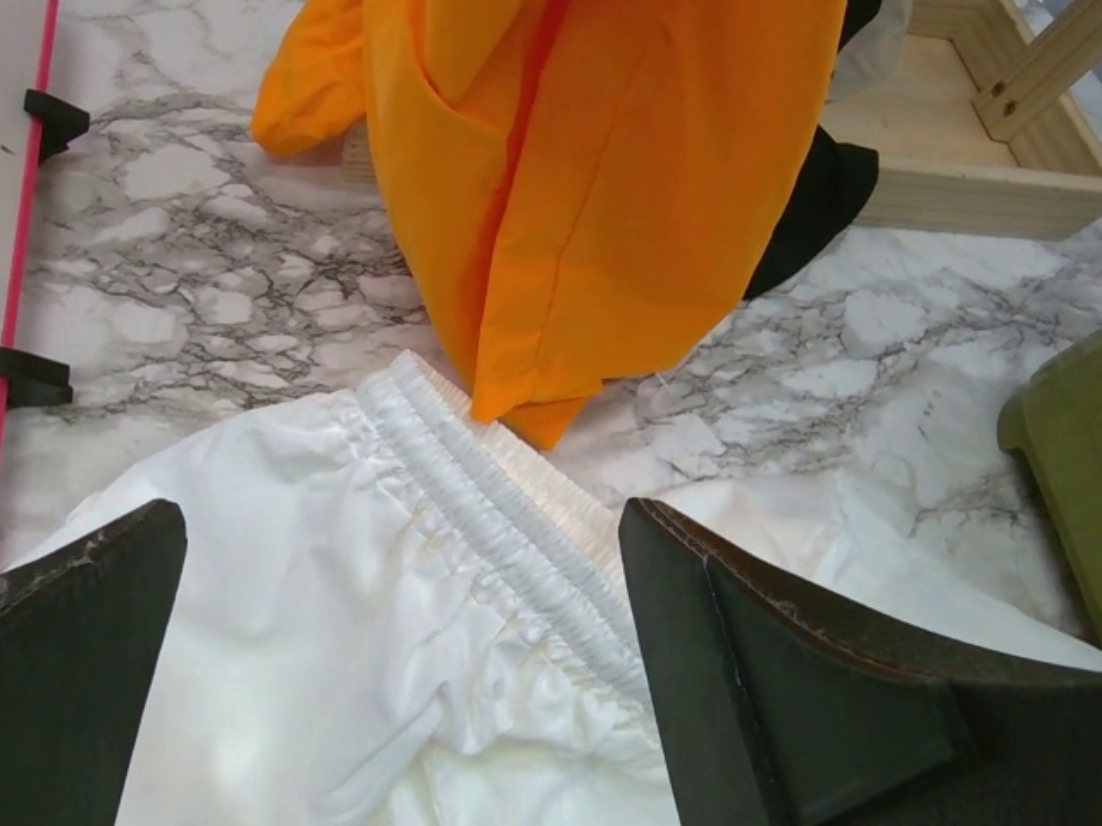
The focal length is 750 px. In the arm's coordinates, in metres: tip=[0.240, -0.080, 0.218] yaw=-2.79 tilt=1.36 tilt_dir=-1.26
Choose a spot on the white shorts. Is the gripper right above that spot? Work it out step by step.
White shorts: pixel (396, 684)
Spot straight below the gripper: (327, 676)
Error right in the picture ~ 0.020 m
Error up in the picture ~ -0.012 m
Picture right, in the arm's axes = (cos(yaw), sin(yaw)) = (cos(-2.79), sin(-2.79)) = (-0.939, -0.344)
Picture up, in the arm's axes = (-sin(yaw), cos(yaw)) = (0.344, -0.939)
Move = error right * picture right + error up * picture up = 0.020 * (-0.939, -0.344) + (-0.012) * (0.344, -0.939) = (-0.023, 0.004) m
Goal = tip + move = (0.240, -0.080) + (-0.023, 0.004) = (0.217, -0.076) m
Length of the move = sqrt((-0.023)**2 + 0.004**2) = 0.023 m
Lined up (within 0.02 m)? 0.023 >= 0.02, so no
